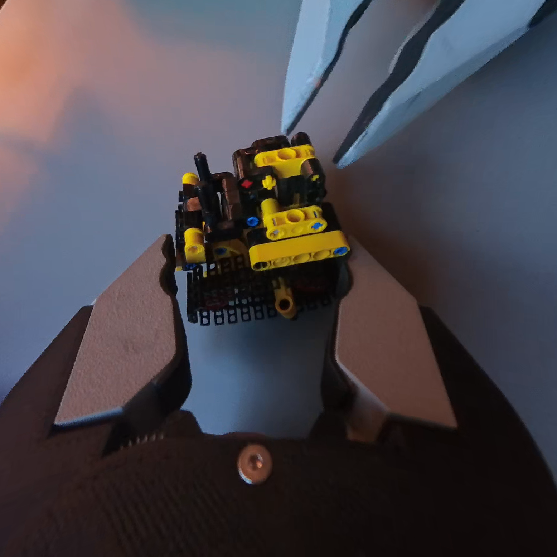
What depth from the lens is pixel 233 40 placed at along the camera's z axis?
0.201m

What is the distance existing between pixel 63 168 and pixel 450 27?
24.2 centimetres

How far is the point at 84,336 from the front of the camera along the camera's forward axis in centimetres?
7.6

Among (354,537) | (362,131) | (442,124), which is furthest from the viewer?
(442,124)

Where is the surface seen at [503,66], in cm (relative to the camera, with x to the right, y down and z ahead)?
(12.3, -11.8, 16.2)

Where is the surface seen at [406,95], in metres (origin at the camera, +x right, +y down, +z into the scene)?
(0.041, -0.059, 0.093)

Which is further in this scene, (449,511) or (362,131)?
(362,131)

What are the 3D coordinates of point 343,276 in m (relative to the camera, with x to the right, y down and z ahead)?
(0.024, -0.001, 0.110)

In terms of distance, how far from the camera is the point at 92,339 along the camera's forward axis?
0.075 metres

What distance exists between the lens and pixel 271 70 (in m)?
0.189

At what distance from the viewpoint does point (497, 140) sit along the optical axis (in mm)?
154

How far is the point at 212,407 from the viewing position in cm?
14.7

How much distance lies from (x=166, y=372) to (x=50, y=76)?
0.307m

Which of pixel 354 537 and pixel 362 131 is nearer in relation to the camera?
pixel 354 537

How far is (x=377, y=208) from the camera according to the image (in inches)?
6.14

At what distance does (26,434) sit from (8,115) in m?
0.303

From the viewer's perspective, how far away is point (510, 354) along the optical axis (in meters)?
0.132

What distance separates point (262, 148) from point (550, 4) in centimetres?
9.3

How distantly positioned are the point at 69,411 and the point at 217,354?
9.4 centimetres

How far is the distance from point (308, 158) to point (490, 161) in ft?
0.346

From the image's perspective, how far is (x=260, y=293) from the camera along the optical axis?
0.399 feet

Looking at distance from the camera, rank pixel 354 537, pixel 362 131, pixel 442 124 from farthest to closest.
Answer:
1. pixel 442 124
2. pixel 362 131
3. pixel 354 537
